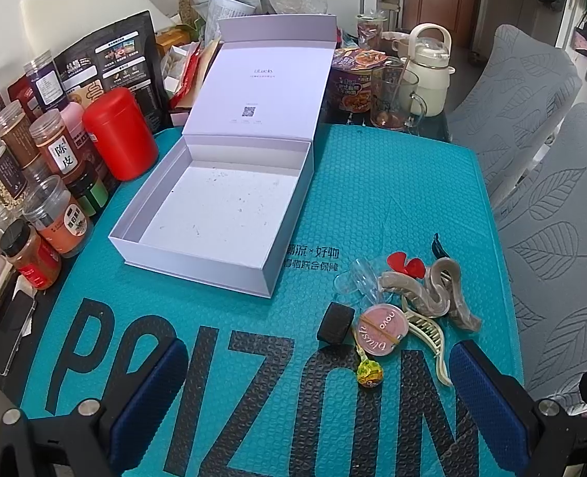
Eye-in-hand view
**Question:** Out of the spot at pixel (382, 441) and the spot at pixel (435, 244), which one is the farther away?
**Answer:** the spot at pixel (435, 244)

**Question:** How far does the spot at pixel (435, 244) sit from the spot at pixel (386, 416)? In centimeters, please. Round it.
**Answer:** It comes to 22 cm.

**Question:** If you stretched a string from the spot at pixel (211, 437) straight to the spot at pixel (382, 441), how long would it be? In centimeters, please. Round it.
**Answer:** Straight line: 17 cm.

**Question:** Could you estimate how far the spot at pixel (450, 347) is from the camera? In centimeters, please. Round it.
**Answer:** Close to 30 cm.

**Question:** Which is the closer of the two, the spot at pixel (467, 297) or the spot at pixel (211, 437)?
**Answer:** Looks like the spot at pixel (211, 437).

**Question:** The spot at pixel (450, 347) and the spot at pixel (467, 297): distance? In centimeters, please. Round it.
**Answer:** That's roughly 7 cm.

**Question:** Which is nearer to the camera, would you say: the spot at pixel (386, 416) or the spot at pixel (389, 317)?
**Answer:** The nearer one is the spot at pixel (386, 416).

